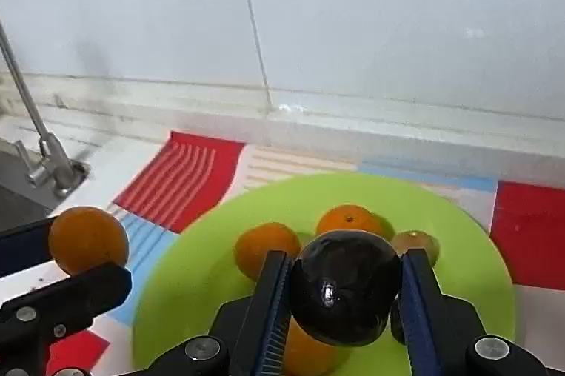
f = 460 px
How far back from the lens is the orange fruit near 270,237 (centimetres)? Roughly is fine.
26 cm

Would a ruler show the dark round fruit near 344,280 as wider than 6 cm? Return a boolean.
False

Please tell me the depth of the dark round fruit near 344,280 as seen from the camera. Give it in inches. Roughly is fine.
4 in

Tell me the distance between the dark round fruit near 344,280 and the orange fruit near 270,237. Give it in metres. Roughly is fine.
0.16 m

